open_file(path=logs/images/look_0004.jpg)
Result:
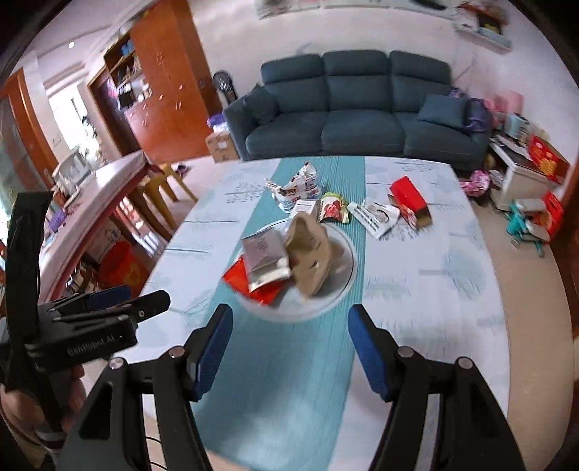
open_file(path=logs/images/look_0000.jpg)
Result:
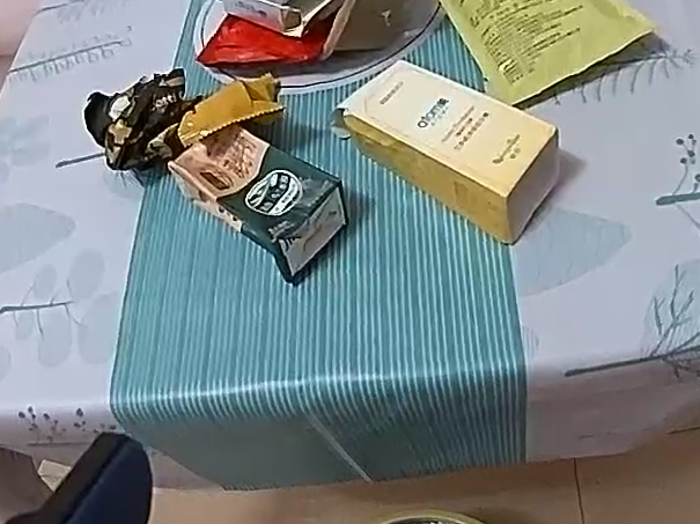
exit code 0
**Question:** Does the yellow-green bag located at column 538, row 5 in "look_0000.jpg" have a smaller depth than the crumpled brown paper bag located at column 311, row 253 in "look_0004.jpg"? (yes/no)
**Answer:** no

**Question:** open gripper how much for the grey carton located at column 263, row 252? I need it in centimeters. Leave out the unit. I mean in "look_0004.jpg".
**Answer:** 6.5

